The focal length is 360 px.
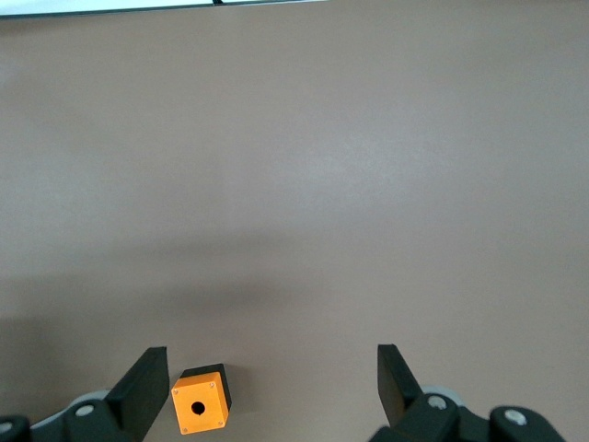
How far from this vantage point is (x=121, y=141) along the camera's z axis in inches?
23.28

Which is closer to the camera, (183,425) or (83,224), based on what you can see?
(183,425)

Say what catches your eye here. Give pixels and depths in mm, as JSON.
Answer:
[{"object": "orange cube", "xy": [200, 407], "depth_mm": 564}]

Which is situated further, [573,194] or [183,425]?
[573,194]

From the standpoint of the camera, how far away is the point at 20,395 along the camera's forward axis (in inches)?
24.48

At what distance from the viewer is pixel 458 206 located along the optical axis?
1.963 ft

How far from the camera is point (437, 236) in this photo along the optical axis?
23.69 inches

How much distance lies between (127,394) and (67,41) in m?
0.666

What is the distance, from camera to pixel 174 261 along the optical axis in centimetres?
60.6

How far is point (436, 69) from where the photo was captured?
22.88 inches

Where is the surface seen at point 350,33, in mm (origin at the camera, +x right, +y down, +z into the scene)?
(87, -308, 577)

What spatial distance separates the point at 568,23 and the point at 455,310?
1.660ft

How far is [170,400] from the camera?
0.619m

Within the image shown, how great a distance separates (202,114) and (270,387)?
0.481m

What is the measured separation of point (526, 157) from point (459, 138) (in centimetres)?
11.8

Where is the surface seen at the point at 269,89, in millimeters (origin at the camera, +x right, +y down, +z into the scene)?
(-45, -218, 584)

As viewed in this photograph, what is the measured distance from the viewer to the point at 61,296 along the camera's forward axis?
2.000ft
